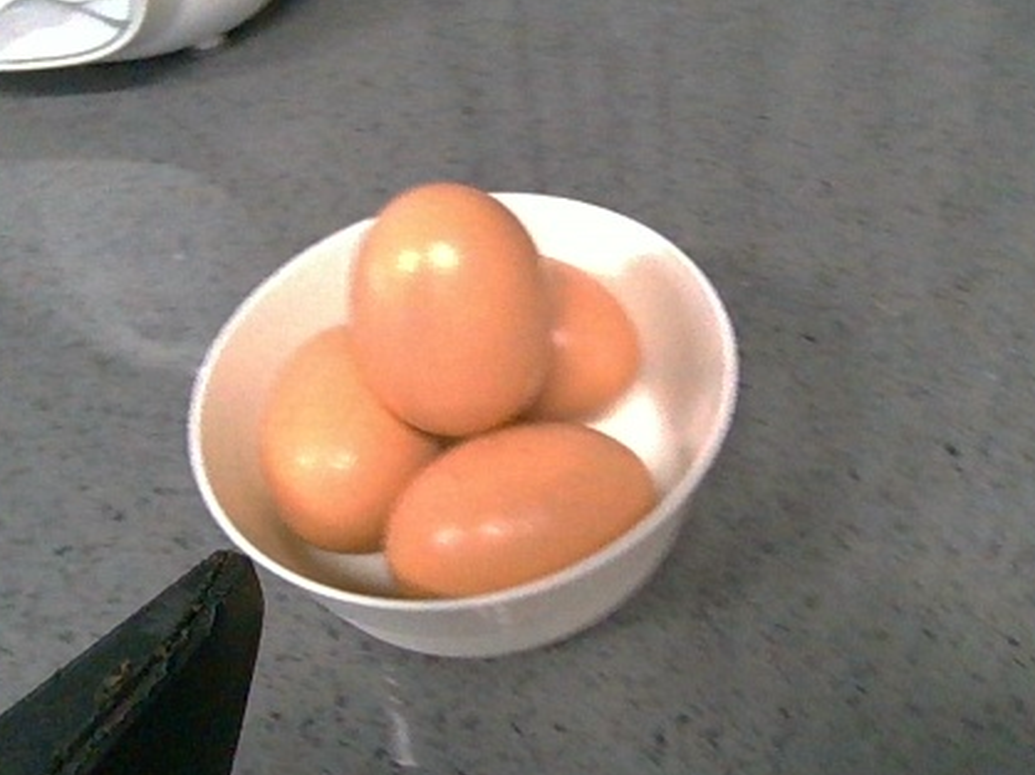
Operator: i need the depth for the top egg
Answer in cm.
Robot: Estimated at 18.6 centimetres.
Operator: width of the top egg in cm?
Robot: It measures about 3.9 centimetres.
